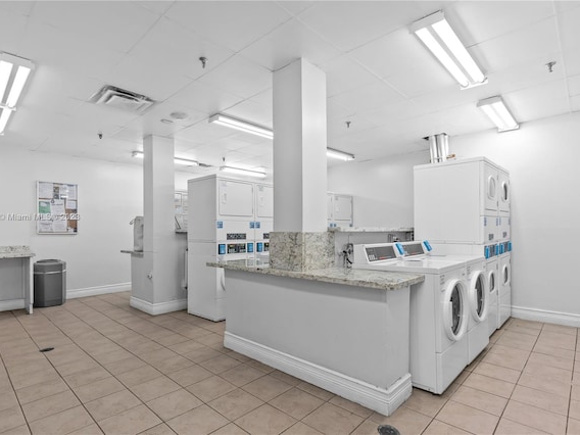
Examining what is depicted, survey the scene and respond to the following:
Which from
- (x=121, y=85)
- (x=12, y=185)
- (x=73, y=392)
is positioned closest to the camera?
(x=73, y=392)

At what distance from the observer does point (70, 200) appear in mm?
6330

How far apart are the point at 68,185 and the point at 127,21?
5065 millimetres

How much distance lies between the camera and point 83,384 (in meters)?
2.73

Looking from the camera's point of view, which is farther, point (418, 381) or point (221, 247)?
point (221, 247)

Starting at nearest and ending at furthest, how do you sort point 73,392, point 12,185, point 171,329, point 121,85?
point 73,392, point 121,85, point 171,329, point 12,185

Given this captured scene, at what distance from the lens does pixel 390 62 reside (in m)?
3.16

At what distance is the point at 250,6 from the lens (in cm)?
233

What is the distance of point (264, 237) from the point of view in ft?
16.9

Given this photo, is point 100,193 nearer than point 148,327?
No

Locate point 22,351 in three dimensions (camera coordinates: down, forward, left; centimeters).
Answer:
(148, 347, 294)

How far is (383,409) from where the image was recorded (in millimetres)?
2338

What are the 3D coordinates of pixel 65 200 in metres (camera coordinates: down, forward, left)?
(-0.33, 6.27, 4.43)

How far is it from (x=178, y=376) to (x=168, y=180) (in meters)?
3.42

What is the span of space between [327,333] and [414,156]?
16.5 feet

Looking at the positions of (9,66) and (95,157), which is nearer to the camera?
(9,66)

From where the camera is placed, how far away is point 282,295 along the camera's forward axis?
3041 millimetres

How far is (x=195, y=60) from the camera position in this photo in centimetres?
301

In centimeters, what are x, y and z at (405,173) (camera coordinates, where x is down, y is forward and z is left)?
(-90, 676, -235)

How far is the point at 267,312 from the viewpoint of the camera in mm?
3178

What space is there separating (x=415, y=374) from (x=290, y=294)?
3.92ft

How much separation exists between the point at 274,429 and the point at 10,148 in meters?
6.51

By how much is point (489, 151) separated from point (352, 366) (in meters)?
4.39
